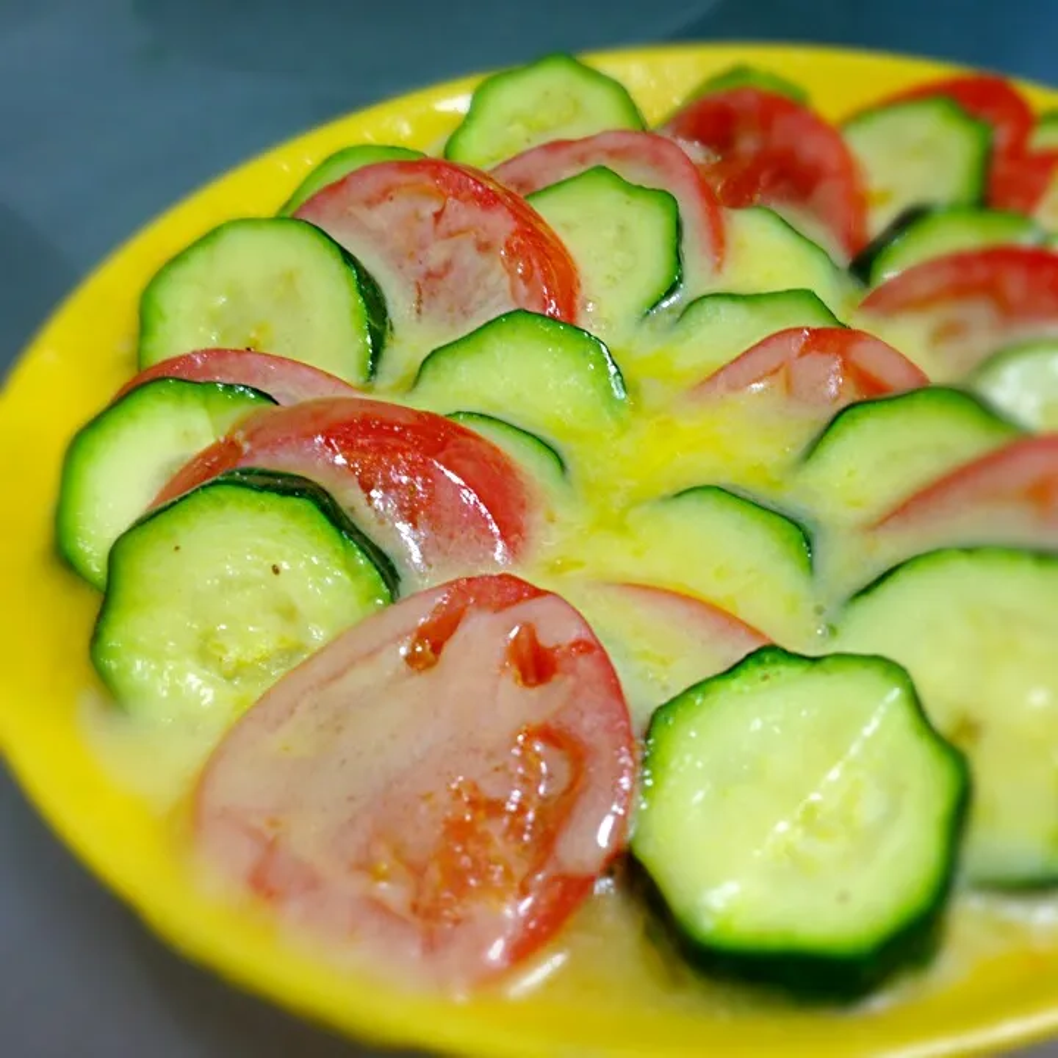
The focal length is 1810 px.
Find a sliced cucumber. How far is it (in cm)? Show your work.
Position in the image: (803, 820)
Edge pixels: (747, 659), (861, 991)
Size in the image = √((861 − 747)² + (991 − 659)²) = 351 px
Actual size ≈ 4.4 cm
Depth = focal length × actual size / size in the image = 1810 × 4.4 / 351 = 22.7 cm
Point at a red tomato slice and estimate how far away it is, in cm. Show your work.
Position in the image: (432, 782)
Edge pixels: (229, 879), (617, 685)
Size in the image = √((617 − 229)² + (879 − 685)²) = 434 px
Actual size ≈ 5.7 cm
Depth = focal length × actual size / size in the image = 1810 × 5.7 / 434 = 23.8 cm
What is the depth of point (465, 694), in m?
0.24
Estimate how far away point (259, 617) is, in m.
0.26
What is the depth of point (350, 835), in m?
0.24
